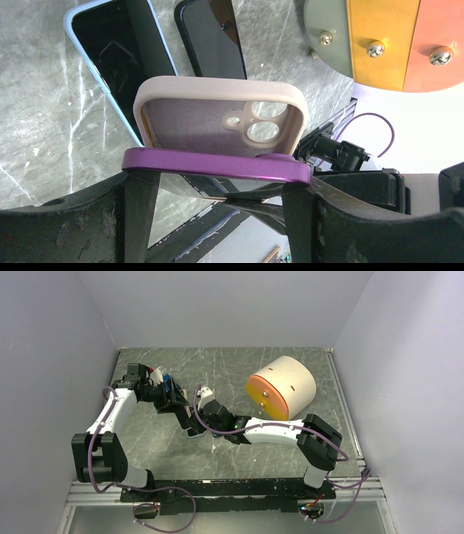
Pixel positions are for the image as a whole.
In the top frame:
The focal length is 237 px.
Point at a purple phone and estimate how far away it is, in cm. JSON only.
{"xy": [216, 165], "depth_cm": 9.0}
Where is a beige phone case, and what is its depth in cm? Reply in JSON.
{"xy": [219, 118], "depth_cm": 10.6}
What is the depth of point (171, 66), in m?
0.254
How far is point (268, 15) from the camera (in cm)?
34.8
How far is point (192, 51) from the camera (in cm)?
26.8
